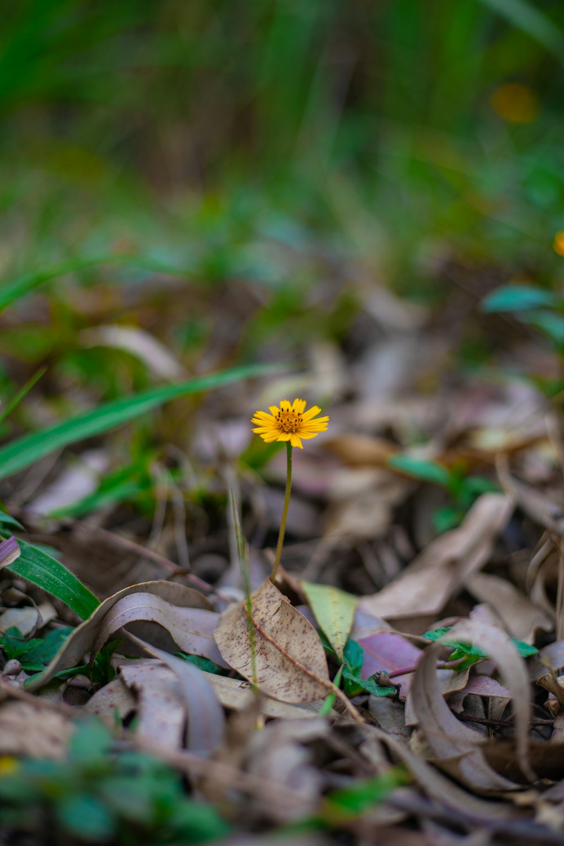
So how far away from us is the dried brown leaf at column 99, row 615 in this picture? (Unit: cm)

22.0 cm

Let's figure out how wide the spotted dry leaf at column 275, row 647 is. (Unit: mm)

23 mm

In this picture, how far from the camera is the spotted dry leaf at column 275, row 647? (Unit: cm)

22.4 cm

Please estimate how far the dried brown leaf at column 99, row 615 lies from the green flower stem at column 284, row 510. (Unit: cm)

5.8 cm

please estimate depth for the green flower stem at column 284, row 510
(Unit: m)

0.216 m

